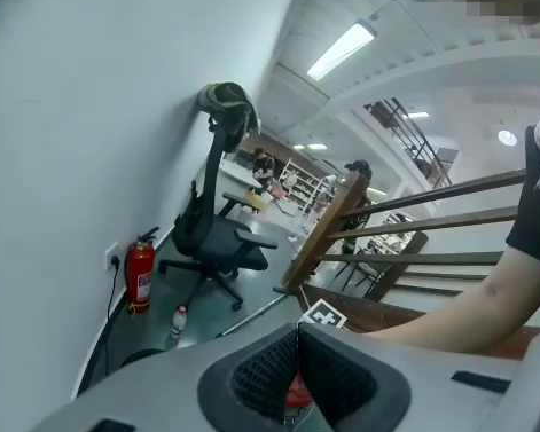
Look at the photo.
- Judge whether the surface at (245, 187) lies more than 90 inches away from the camera. Return a boolean.
- False
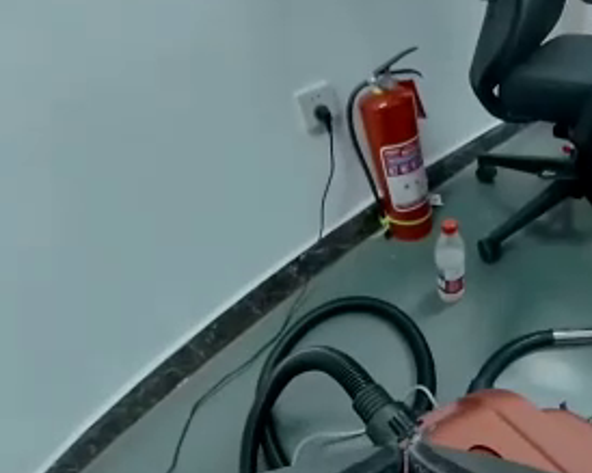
- Judge whether the surface at (132, 156) lies more than 10 inches away from the camera. Return a boolean.
- True
